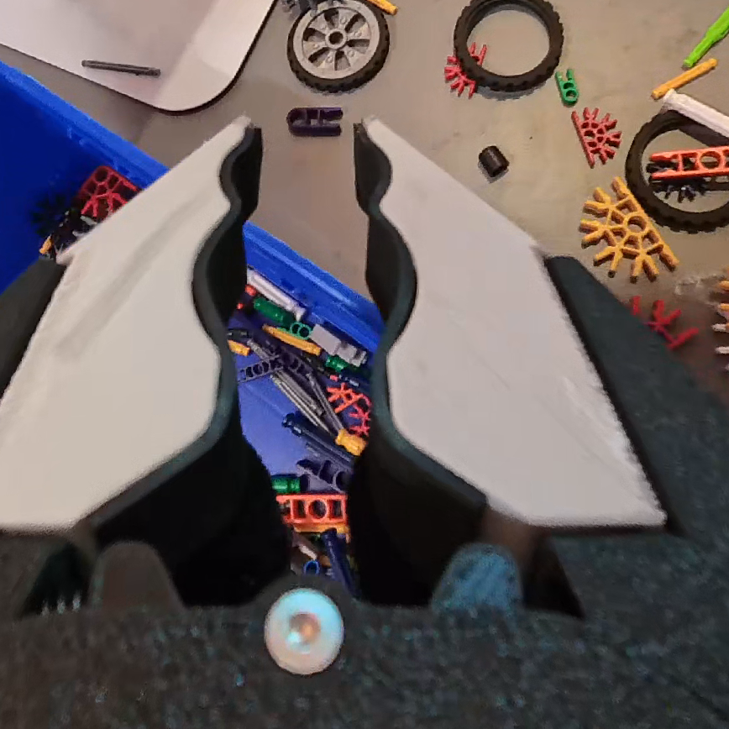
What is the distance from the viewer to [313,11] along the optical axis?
271 mm

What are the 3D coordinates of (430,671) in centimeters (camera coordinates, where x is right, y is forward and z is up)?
(0.4, 5.6, -2.1)

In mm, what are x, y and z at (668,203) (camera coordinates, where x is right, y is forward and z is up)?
(112, 253, 62)

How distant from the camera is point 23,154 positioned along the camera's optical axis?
9.85 inches

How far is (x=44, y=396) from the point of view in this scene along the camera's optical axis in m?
0.075

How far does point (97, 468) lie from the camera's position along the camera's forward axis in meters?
0.070

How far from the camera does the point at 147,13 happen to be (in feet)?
0.944

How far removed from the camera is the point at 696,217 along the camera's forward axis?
0.805 feet

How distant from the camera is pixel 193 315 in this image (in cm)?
8.5

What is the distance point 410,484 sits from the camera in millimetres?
76

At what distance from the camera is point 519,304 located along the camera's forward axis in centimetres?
8.9
